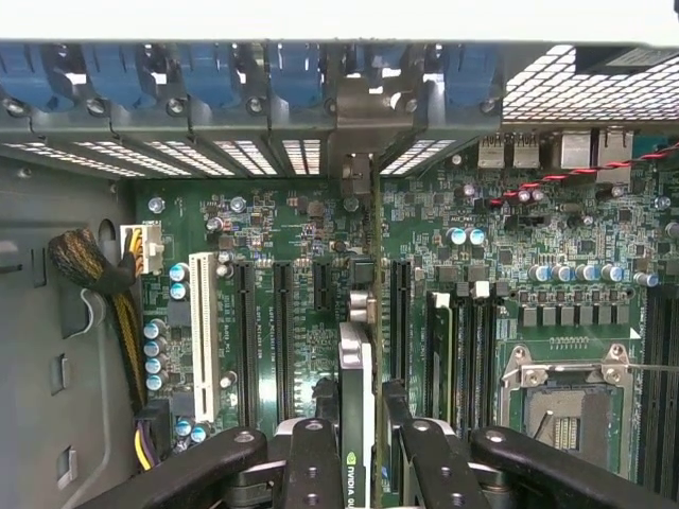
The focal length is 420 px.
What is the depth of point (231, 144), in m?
0.13
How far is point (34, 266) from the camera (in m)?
0.15
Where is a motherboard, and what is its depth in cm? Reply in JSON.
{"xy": [512, 302], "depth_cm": 22.7}
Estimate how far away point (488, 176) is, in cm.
21.8
